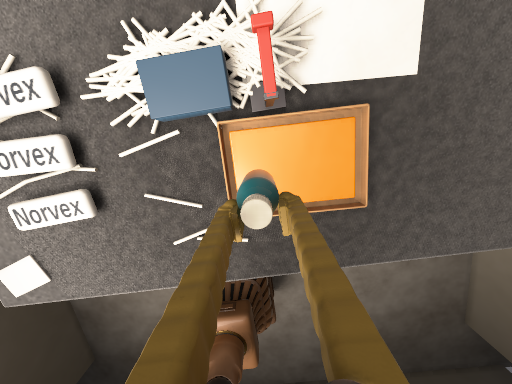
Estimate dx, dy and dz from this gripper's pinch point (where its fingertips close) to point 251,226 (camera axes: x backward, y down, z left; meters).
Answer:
(0.063, 0.005, 0.009)

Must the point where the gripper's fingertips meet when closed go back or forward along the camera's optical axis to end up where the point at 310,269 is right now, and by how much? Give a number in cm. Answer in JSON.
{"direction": "back", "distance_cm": 13.2}

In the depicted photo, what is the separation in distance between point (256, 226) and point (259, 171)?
107mm

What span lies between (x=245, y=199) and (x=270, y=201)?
27mm

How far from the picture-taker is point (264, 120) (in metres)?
0.733

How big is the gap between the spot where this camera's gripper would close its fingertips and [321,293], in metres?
0.152

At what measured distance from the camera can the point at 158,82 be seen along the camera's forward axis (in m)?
0.638

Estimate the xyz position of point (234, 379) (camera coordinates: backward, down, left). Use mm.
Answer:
(-851, 817, 94)

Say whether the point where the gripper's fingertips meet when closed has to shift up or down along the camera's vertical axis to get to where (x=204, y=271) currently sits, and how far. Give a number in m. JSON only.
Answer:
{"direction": "down", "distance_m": 0.019}

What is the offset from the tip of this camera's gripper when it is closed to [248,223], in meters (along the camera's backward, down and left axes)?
(0.064, 0.002, 0.012)

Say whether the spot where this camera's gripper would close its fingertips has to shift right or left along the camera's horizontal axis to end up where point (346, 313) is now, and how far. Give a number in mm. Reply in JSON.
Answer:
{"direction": "right", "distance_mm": 28}

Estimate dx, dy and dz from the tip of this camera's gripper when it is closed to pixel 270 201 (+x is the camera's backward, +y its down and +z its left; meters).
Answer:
(0.039, -0.016, -0.009)

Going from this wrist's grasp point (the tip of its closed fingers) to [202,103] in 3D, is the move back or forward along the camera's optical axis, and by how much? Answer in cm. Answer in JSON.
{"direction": "forward", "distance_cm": 42.0}

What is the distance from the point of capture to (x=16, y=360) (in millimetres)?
1418

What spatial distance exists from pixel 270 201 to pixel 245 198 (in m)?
0.025

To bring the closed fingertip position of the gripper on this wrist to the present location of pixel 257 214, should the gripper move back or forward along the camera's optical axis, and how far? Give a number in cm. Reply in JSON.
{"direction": "back", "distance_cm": 6.6}

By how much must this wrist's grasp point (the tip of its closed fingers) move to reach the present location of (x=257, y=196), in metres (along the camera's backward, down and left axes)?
(0.062, -0.021, 0.004)

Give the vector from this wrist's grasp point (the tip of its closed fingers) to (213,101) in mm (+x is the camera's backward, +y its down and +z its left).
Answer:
(-418, -326, 147)

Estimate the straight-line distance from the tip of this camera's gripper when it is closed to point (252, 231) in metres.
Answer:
0.635

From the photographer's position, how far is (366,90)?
710 mm
